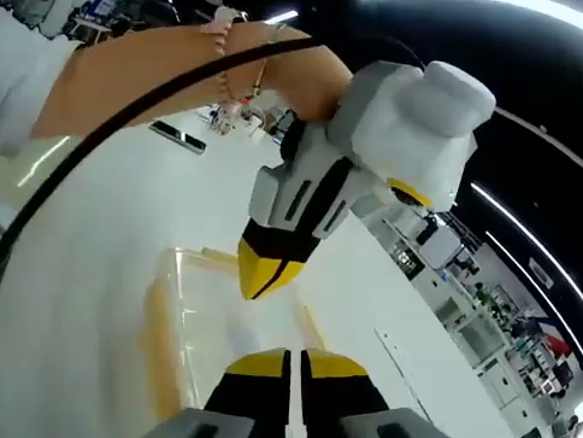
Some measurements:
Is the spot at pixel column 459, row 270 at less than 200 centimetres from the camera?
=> no
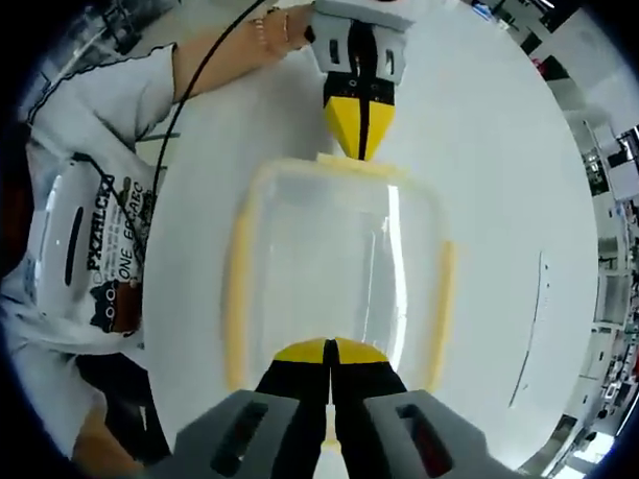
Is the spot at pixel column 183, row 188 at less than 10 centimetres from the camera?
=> no
